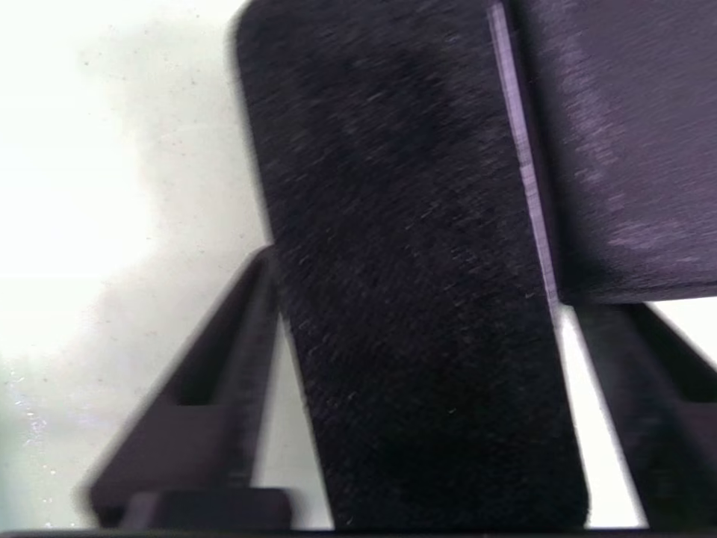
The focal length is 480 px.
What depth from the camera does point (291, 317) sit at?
10.4 centimetres

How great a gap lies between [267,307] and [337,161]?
0.04 metres

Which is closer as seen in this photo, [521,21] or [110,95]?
[521,21]

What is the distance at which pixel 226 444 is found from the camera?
80mm

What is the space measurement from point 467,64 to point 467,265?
1.50 inches

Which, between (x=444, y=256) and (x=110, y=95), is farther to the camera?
(x=110, y=95)

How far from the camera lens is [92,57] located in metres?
0.13

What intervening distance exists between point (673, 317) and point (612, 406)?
1.77 inches

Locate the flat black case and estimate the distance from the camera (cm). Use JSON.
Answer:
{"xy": [400, 180], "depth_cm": 9.3}

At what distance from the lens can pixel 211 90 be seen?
128mm

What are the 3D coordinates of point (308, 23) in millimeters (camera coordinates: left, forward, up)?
(10, 93, 47)

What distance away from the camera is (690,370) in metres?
0.09

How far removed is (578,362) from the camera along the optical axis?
12.5cm

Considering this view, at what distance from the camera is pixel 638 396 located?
0.09m

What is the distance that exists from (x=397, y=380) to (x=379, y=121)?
2.07 inches

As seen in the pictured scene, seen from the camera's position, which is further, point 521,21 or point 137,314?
point 137,314

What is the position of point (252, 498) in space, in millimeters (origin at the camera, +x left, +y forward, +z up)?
(15, 69, -33)

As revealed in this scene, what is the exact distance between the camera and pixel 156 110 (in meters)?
0.13
